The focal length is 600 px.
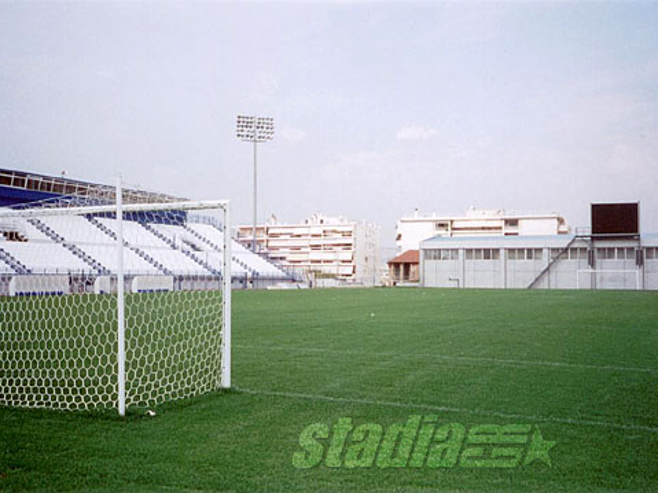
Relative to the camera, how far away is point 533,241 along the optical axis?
4495 centimetres

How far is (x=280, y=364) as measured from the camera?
7.84m

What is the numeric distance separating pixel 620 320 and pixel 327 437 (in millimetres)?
12403

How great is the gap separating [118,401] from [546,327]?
1008cm

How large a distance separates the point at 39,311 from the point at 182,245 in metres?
18.4

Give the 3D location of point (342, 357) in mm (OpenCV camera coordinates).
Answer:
(190, 1566, 8443)

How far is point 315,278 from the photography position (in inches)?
2155

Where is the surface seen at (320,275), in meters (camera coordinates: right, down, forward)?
(-0.90, 3.05, 63.29)

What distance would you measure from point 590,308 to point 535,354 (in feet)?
39.2

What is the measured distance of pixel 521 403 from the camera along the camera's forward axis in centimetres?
569

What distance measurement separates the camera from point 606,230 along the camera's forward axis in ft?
137

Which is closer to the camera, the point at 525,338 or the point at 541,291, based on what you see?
the point at 525,338

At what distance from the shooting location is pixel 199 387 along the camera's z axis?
6.36 meters

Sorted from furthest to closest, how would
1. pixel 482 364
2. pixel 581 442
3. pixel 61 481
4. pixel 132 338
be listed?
pixel 132 338, pixel 482 364, pixel 581 442, pixel 61 481

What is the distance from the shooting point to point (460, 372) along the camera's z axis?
23.8 ft

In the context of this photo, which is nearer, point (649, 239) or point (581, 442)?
point (581, 442)

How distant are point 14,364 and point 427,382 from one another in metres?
5.38

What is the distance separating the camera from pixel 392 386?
6417 millimetres

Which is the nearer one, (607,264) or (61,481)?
(61,481)

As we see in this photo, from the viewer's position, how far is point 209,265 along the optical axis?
3454cm

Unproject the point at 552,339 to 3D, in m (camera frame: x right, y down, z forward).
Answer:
(3.93, 1.64, 10.69)

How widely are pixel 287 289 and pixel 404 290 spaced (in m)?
8.09

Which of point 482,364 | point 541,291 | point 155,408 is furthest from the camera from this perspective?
point 541,291
